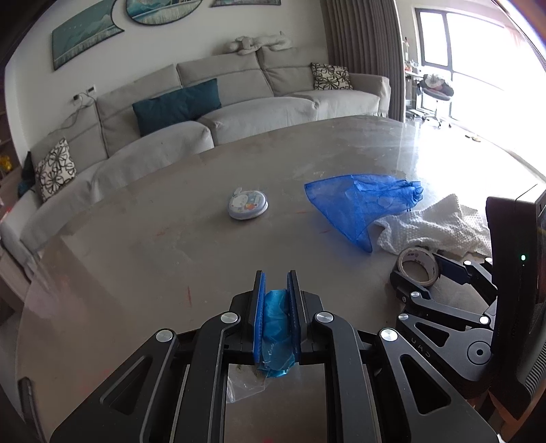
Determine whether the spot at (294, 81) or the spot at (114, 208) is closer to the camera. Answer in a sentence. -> In the depth comparison of the spot at (294, 81) and the spot at (114, 208), the closer one is the spot at (114, 208).
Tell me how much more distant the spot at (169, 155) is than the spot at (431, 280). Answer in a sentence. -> Seen from the camera, the spot at (169, 155) lies further off than the spot at (431, 280) by about 805 millimetres.
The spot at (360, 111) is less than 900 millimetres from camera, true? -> nope
